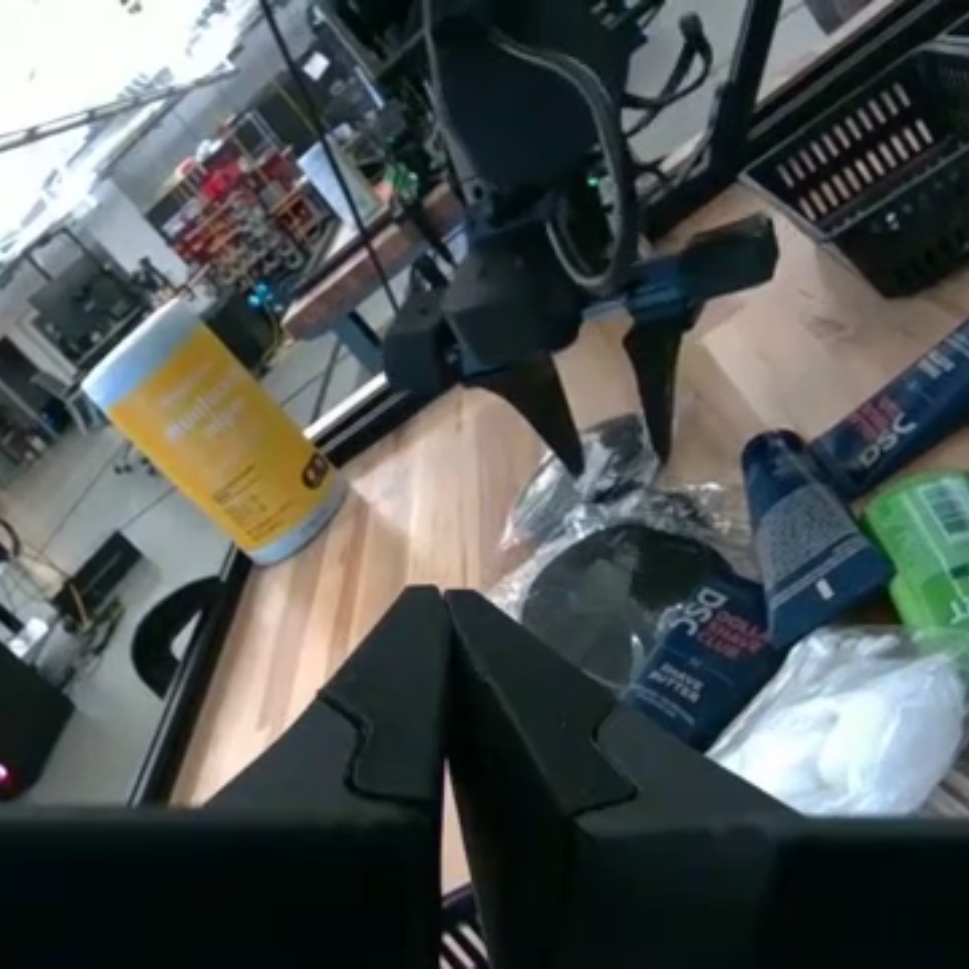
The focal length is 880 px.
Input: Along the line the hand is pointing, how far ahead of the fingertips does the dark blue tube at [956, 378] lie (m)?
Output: About 0.223 m along the axis.
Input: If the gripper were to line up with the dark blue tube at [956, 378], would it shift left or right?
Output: The dark blue tube at [956, 378]? right.
